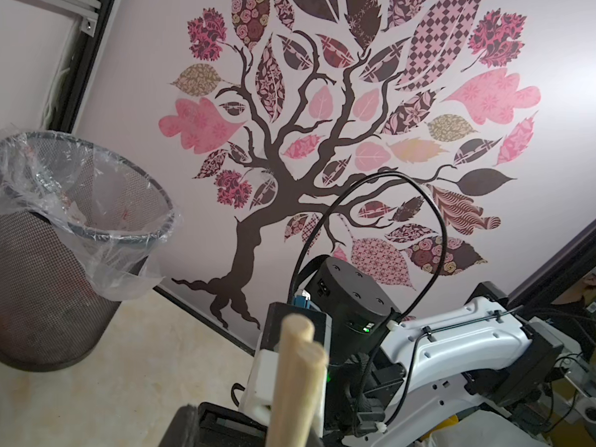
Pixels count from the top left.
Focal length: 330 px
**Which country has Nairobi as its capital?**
Nairobi is the capital of Kenya.

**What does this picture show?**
A tilted view of a mesh bin with a clear plastic liner, a wall panel decorated with a pink and brown tree, and a white and black robot arm with a cable.

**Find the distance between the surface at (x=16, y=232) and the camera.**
about 32.5 cm

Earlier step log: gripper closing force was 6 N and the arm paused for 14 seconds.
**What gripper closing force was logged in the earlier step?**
The logged gripper closing force was 6 N.

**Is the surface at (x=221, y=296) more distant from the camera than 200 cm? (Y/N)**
N

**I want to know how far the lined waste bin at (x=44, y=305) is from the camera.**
about 37.1 cm

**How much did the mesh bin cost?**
The photo can't tell us.

